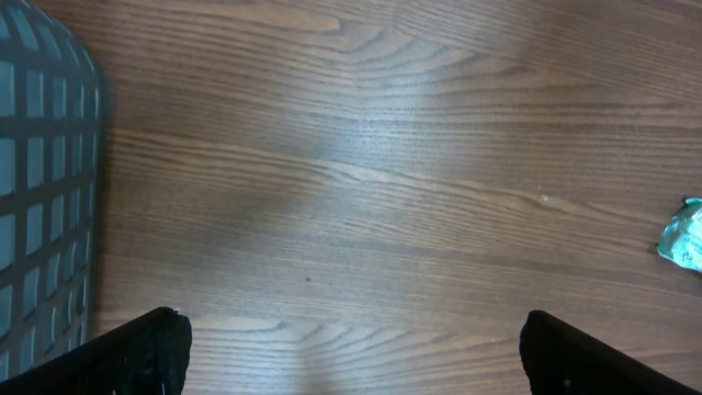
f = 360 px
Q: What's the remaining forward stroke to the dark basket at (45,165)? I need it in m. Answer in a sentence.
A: Looking down the gripper's axis, the fingertips are behind the dark basket at (45,165) by 0.114 metres.
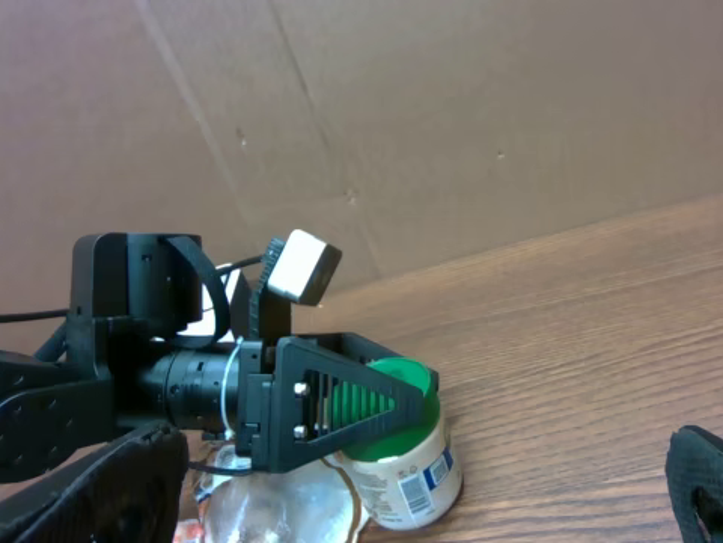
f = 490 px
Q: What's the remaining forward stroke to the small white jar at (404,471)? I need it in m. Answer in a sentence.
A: Looking down the gripper's axis, the fingertips are behind the small white jar at (404,471) by 0.131 metres.
